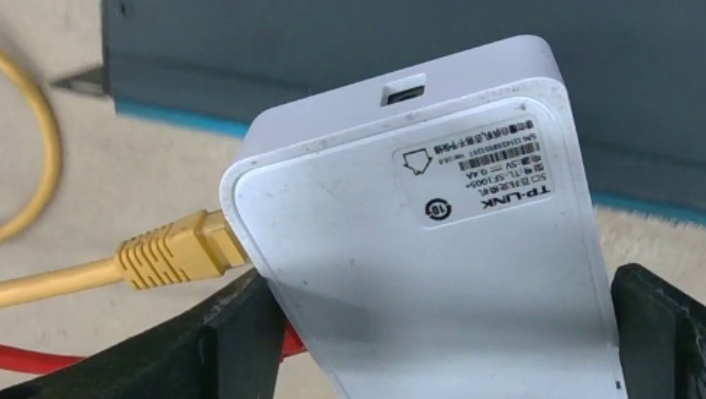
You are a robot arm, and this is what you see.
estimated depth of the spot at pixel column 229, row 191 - 127 mm
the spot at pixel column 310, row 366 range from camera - 301 mm
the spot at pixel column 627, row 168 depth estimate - 192 mm
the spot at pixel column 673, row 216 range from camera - 196 mm
